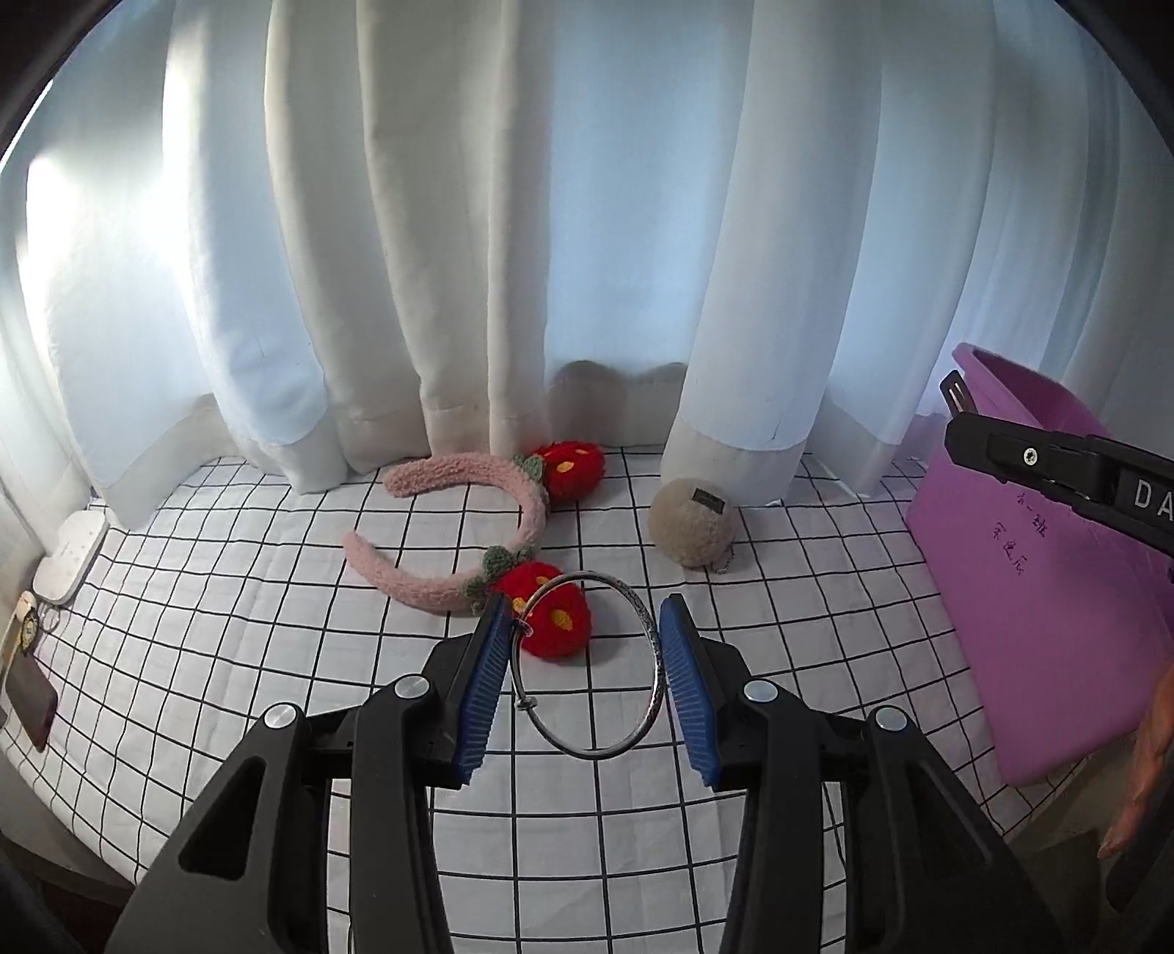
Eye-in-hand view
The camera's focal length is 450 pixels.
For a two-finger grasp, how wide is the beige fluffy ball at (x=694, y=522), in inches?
2.7 inches.
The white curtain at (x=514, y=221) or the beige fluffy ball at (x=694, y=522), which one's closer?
The white curtain.
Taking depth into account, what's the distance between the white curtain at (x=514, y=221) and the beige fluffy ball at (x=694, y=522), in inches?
9.3 inches.
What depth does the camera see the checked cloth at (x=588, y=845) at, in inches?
7.5 inches.
